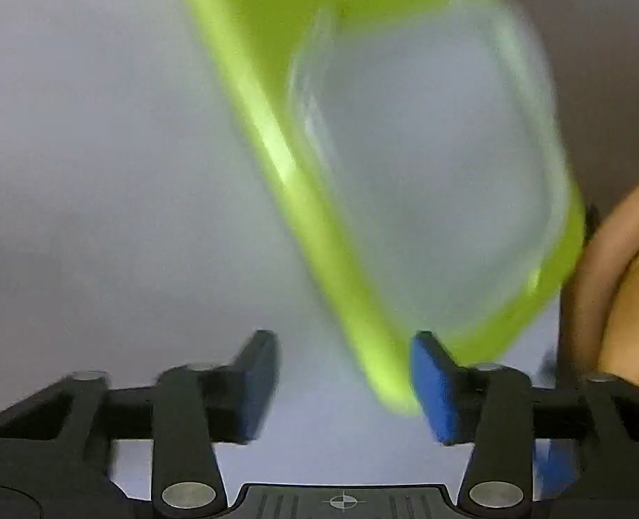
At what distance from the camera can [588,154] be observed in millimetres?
1132

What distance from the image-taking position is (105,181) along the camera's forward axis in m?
0.188

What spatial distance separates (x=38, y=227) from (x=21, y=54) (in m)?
0.067

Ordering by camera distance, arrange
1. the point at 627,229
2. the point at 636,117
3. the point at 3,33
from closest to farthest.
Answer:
1. the point at 3,33
2. the point at 627,229
3. the point at 636,117

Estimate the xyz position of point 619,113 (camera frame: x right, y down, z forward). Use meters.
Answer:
(0.830, -0.394, 1.248)

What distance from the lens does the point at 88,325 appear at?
18.5cm

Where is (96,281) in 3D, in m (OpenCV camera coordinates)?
(-0.084, 0.009, 0.186)

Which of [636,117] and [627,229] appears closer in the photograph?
[627,229]

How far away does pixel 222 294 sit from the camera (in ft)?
0.702

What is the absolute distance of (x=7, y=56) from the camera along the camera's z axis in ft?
0.537

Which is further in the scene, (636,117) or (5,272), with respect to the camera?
(636,117)

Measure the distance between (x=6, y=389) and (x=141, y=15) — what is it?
156mm

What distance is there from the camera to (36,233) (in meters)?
0.174

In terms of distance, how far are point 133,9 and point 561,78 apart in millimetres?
1142

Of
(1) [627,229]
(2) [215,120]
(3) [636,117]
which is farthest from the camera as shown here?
(3) [636,117]

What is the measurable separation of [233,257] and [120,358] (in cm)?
6.3

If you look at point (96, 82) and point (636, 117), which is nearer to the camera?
point (96, 82)

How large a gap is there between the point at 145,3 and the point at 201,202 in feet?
0.289

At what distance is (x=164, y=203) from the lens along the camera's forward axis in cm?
20.1

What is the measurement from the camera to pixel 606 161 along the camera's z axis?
119.0 cm

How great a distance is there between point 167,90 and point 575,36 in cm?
127.0

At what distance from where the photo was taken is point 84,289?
0.604 feet

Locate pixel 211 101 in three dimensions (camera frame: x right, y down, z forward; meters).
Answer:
(-0.045, -0.066, 0.211)
